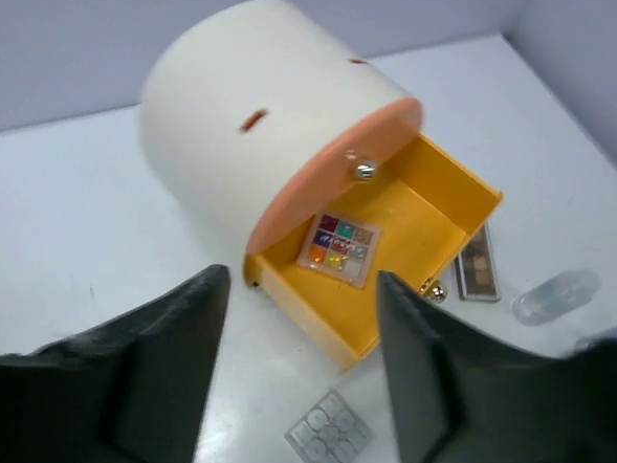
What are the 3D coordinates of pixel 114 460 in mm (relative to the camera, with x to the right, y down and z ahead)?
(-35, 41, 73)

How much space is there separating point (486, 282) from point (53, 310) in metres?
0.523

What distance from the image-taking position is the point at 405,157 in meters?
0.447

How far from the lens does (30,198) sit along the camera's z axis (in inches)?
20.46

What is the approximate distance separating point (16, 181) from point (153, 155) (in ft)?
0.895

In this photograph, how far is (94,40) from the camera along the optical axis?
503 millimetres

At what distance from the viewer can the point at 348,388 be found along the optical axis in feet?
1.502

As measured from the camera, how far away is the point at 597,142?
2.352 feet

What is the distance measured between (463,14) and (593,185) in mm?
367

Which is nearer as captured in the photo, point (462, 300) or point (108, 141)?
point (462, 300)

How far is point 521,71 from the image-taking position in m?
0.747

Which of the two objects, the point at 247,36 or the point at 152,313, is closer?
the point at 152,313

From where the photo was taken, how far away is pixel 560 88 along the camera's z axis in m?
0.756

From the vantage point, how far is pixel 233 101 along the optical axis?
0.316 metres

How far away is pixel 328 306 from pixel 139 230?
269 millimetres

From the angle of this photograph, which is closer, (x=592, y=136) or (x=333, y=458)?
(x=333, y=458)

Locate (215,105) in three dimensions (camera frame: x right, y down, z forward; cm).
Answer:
(-7.2, -9.8, 32.0)
